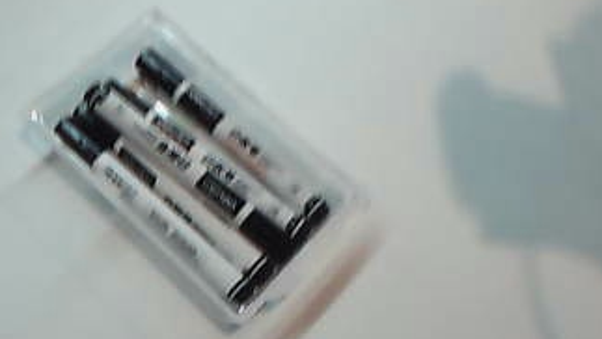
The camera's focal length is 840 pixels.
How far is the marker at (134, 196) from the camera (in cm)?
46.7
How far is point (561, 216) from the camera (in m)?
0.502
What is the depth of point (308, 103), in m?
0.517
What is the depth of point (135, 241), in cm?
46.2
